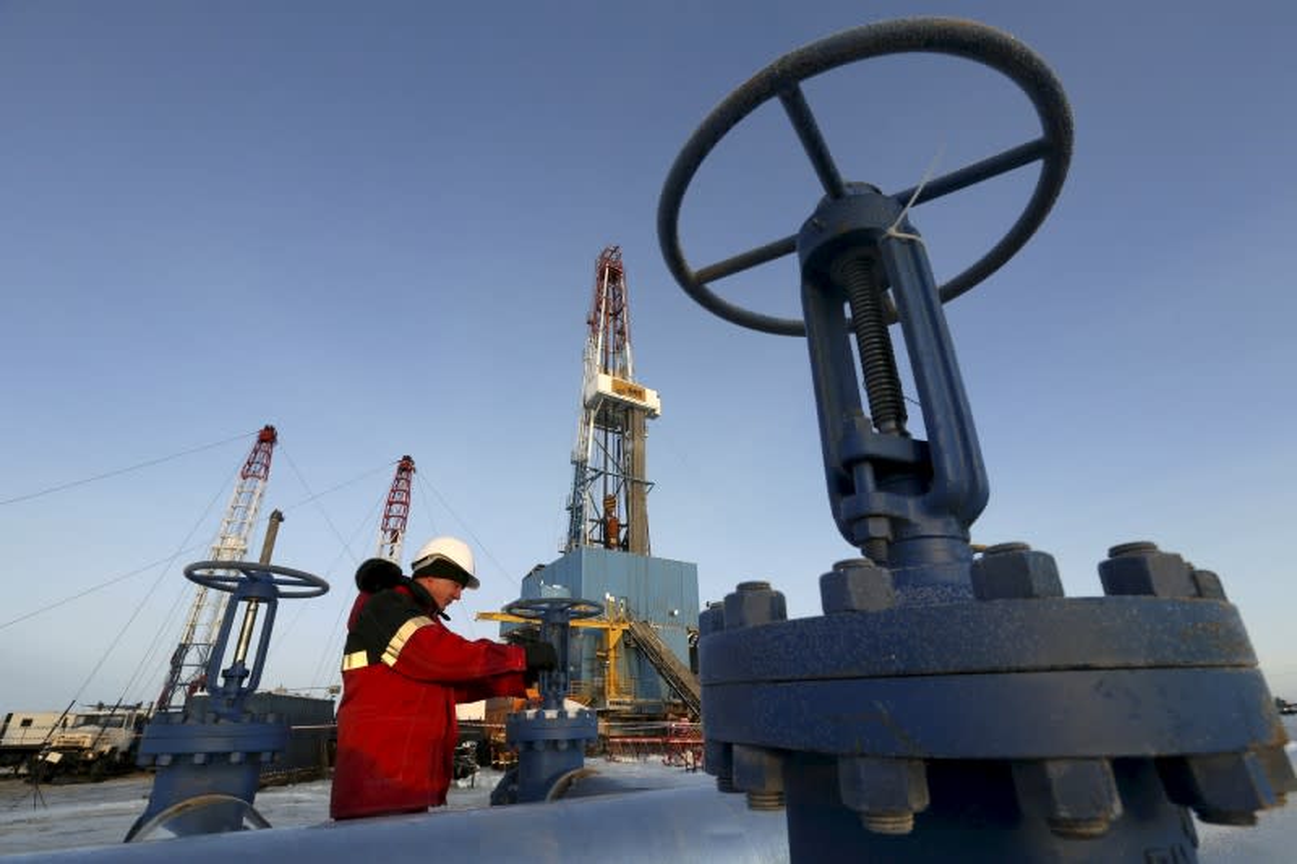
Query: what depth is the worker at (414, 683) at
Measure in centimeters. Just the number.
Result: 293
